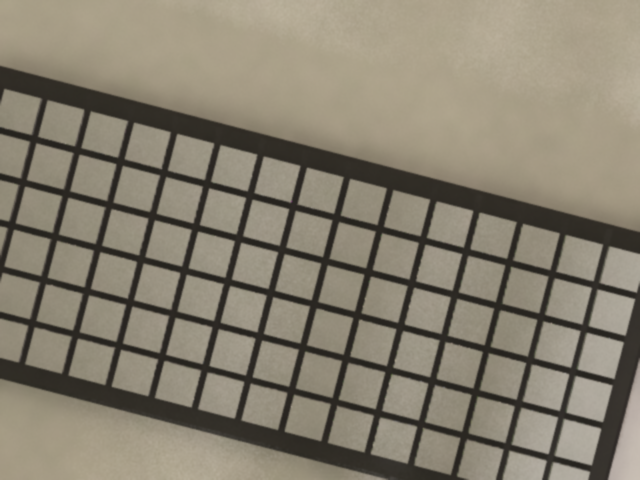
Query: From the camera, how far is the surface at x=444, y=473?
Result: Approx. 23 inches
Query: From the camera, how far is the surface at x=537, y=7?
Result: Approx. 24 inches
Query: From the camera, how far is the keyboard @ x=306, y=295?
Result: Approx. 23 inches
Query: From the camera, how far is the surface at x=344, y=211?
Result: Approx. 23 inches
